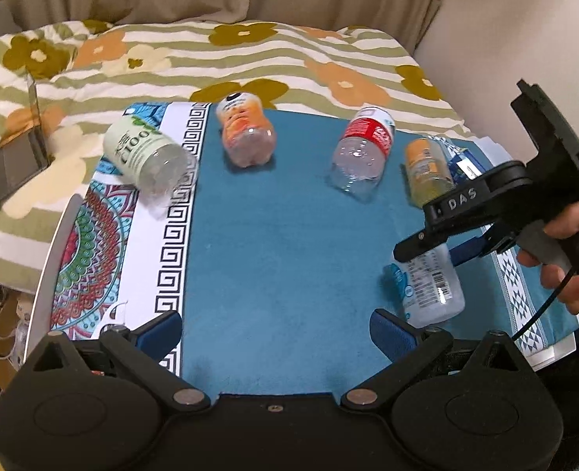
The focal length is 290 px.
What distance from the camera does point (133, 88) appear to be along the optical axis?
2.212ft

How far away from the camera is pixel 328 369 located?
0.231 m

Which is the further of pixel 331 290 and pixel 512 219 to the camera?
pixel 331 290

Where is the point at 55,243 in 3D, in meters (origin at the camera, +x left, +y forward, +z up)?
(0.210, 0.201, -0.005)

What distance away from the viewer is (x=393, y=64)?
99.2 centimetres

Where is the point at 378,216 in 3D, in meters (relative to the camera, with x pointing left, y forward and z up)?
(-0.105, 0.332, 0.022)

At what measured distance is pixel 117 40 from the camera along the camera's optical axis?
0.810 m

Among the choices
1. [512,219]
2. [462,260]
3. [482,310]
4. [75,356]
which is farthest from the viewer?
[482,310]

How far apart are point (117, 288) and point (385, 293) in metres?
0.259

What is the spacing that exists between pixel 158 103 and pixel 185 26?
89.4 cm

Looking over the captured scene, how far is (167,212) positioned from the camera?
0.926 ft

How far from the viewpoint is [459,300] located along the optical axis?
0.218 m

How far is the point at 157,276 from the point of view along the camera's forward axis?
0.246 metres

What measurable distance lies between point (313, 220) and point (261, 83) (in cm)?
56.1

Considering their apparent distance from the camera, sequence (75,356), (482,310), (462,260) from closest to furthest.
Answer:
1. (75,356)
2. (462,260)
3. (482,310)

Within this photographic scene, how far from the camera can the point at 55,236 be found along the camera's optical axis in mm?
201

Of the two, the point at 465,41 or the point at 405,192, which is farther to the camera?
the point at 465,41

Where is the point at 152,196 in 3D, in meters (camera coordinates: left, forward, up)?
(0.140, 0.275, 0.041)

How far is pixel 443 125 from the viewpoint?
78.6 centimetres

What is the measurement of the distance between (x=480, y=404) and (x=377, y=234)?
0.277 m

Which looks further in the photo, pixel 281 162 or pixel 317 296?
pixel 281 162

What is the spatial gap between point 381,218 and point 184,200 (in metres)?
0.223

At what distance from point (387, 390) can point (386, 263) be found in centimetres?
25.1
